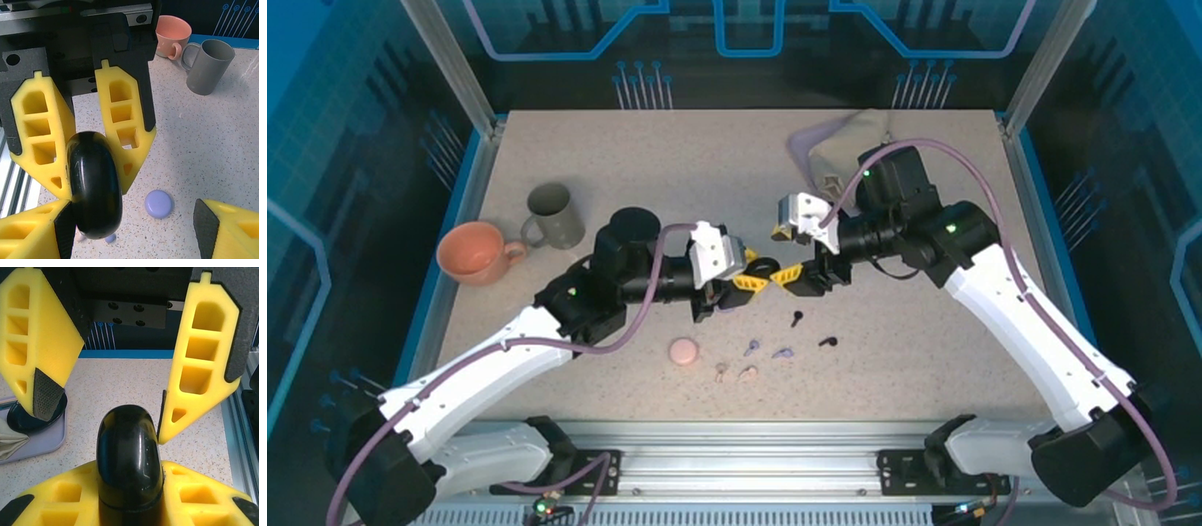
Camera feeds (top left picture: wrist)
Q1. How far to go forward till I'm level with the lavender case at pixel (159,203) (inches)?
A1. Around 8 in forward.

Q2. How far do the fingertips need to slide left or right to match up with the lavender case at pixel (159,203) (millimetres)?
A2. Approximately 46 mm right.

